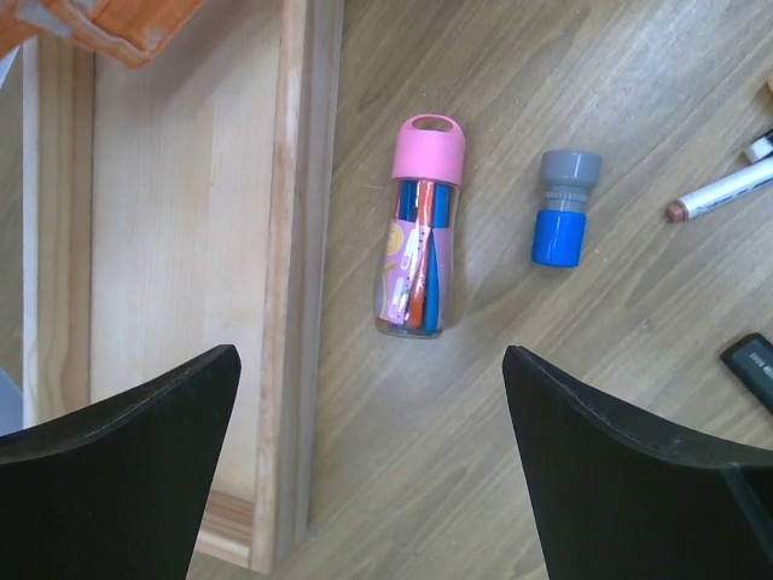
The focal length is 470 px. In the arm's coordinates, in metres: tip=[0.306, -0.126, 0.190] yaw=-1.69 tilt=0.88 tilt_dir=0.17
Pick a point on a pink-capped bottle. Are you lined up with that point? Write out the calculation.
Pink-capped bottle: pixel (412, 301)
Where the gripper would land if it went straight down: (468, 313)
Offset right in the picture ~ -0.025 m
Offset up in the picture ~ 0.010 m
Picture right, in the arm's axes = (cos(yaw), sin(yaw)) = (cos(-1.69), sin(-1.69)) = (-0.119, -0.993)
Picture up, in the arm's axes = (-sin(yaw), cos(yaw)) = (0.993, -0.119)
Move = offset right * picture right + offset up * picture up = -0.025 * (-0.119, -0.993) + 0.010 * (0.993, -0.119) = (0.013, 0.024) m
New position = tip + move = (0.306, -0.126) + (0.013, 0.024) = (0.319, -0.102) m
Distance to move = sqrt(0.013**2 + 0.024**2) = 0.027 m
Lined up (within 0.02 m)? 0.027 >= 0.02, so no
